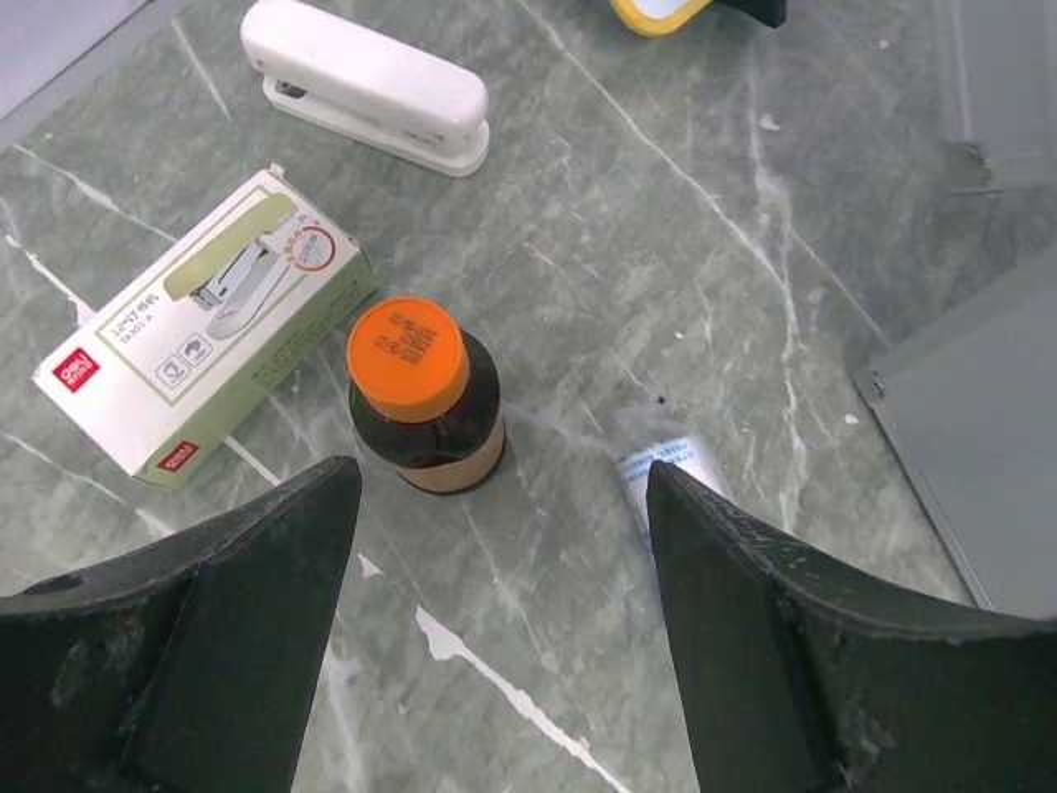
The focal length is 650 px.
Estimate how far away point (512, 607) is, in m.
0.234
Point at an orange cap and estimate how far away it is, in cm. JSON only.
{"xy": [408, 364], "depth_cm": 15.7}
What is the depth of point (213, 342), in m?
0.223
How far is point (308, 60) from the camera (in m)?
0.253
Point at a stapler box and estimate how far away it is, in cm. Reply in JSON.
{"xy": [203, 334], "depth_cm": 22.3}
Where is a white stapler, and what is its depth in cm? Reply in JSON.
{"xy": [380, 91], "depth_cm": 25.1}
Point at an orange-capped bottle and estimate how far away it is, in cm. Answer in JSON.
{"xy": [423, 392], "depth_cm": 15.6}
